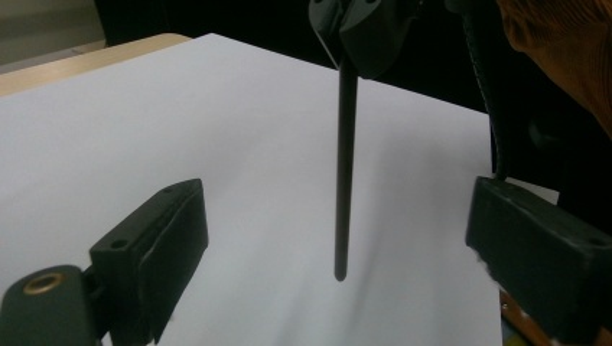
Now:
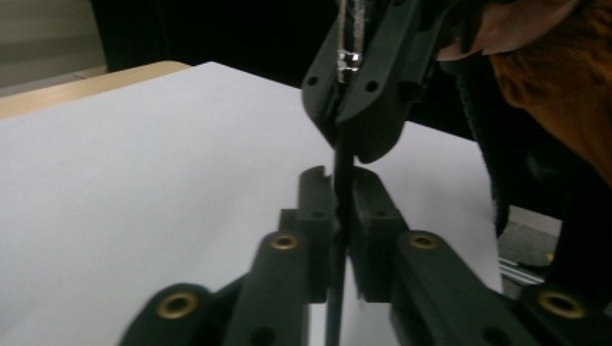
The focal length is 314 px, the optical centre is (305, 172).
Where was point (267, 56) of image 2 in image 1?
[268, 27]
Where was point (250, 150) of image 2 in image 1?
[253, 122]
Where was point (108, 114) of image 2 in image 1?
[112, 88]
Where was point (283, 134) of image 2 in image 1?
[285, 106]
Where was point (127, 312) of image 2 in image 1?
hidden
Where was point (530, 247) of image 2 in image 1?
hidden
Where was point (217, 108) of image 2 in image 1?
[219, 81]
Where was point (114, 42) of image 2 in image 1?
[112, 15]
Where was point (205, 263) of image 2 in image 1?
[213, 227]
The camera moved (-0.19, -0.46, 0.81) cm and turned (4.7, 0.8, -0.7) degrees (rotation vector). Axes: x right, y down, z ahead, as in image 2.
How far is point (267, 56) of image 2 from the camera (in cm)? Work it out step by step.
In image 1: (268, 27)
Lens distortion: small
Corrected for the turn = (268, 27) rotated by (-4.7, -0.8, 0.7) degrees = (266, 57)
Shift in x = 266 - 267 = -1 px, too small to triangulate
Depth ~ 110.2 cm
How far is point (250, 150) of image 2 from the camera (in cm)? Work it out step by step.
In image 1: (253, 122)
Lens distortion: small
Corrected for the turn = (253, 122) rotated by (-4.7, -0.8, 0.7) degrees = (249, 147)
Shift in y = 147 - 150 = -3 px, too small to triangulate
Depth ~ 35.2 cm
